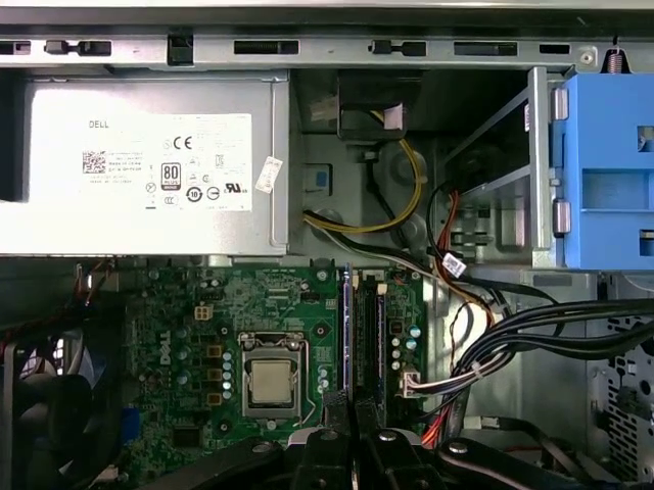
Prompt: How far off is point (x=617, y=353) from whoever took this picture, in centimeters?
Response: Point (x=617, y=353) sits about 20.8 cm away.

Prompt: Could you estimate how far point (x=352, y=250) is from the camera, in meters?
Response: Maybe 0.315 m.

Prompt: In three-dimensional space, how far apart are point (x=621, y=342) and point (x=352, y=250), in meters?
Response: About 0.177 m apart.

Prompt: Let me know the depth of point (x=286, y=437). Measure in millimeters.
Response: The camera is 311 mm from point (x=286, y=437).

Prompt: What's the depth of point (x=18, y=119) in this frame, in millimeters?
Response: That's 176 mm.

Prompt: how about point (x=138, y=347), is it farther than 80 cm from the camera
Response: nope

